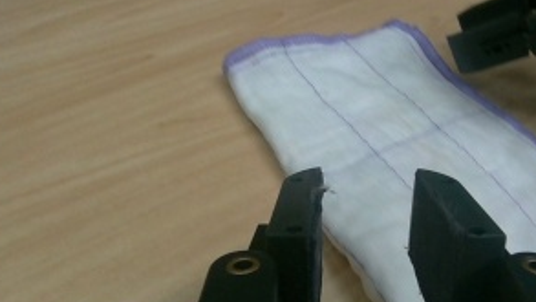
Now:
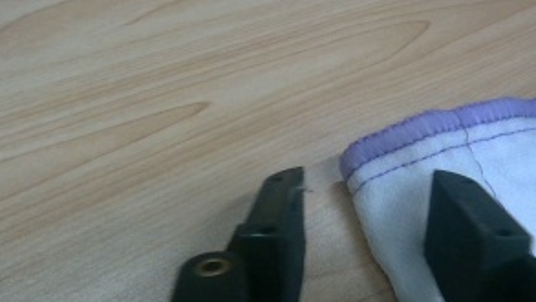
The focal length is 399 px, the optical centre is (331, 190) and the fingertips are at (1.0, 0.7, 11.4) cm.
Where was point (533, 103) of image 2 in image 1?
[333, 40]
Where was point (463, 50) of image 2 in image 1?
[302, 24]
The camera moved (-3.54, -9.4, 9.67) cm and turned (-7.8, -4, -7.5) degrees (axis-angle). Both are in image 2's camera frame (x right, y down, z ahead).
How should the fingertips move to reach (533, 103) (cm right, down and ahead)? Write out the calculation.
Match in image 1: (333, 40)
Lens distortion: small
With the camera's turn undone = (333, 40) rotated by (7.8, 4, 7.5) degrees = (387, -23)
Parallax in x = 387 - 533 = -146 px
Pixels from centre = 387 - 331 = 56 px
Depth = (focal length * move right - pixels from centre * move ahead) / parallax = (399 * (-3.54) - 56 * 9.67) / (-146) = (-1412.46 - 541.52) / (-146) = -1953.98 / (-146) = 13.4 cm
Right of the camera = (x - centre x) * depth / focal length = (533 - 331) * 13.4 / 399 = 6.8 cm
Down from the camera = (y - centre y) * depth / focal length = (103 - 190) * 13.4 / 399 = -2.9 cm
Offset = (right, down, depth) - fingertips = (6.8, -2.9, 13.4) - (1.0, 0.7, 11.4) = (5.8, -3.6, 2.0) cm
Would the fingertips close on that exact spot? no
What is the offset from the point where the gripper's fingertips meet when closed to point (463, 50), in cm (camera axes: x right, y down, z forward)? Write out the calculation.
Match in image 1: (302, 24)
Lens distortion: small
With the camera's turn undone = (302, 24) rotated by (7.8, 4, 7.5) degrees = (356, -44)
Parallax in x = 356 - 463 = -107 px
Pixels from centre = 356 - 331 = 25 px
Depth = (focal length * move right - pixels from centre * move ahead) / parallax = (399 * (-3.54) - 25 * 9.67) / (-107) = (-1412.46 - 241.75) / (-107) = -1654.21 / (-107) = 15.5 cm
Right of the camera = (x - centre x) * depth / focal length = (463 - 331) * 15.5 / 399 = 5.1 cm
Down from the camera = (y - centre y) * depth / focal length = (50 - 190) * 15.5 / 399 = -5.4 cm
Offset = (right, down, depth) - fingertips = (5.1, -5.4, 15.5) - (1.0, 0.7, 11.4) = (4.1, -6.1, 4.1) cm
Would the fingertips close on that exact spot? no
